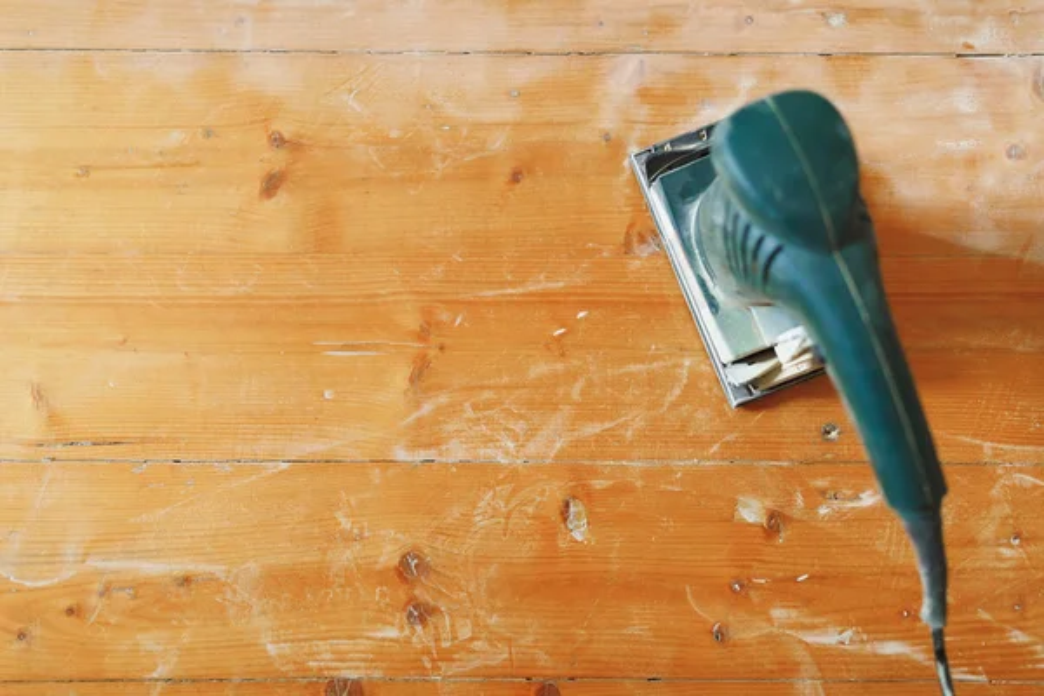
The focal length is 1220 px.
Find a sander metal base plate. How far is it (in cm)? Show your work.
Pixel: (735, 322)
Edges: (655, 145), (773, 392)
Size in pixels = sqrt((773 - 655)^2 + (392 - 145)^2) = 274 px
Real size: about 18.8 cm
Depth = focal length * real size / size in pixels = 1220 * 18.8 / 274 = 83.7 cm
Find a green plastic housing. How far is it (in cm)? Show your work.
Pixel: (818, 272)
Edges: (745, 108), (930, 519)
Size in pixels = sqrt((930 - 745)^2 + (519 - 108)^2) = 451 px
Real size: about 24.8 cm
Depth = focal length * real size / size in pixels = 1220 * 24.8 / 451 = 67.1 cm
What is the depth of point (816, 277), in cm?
67.3
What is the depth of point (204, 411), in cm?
86.8
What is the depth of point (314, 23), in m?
0.91
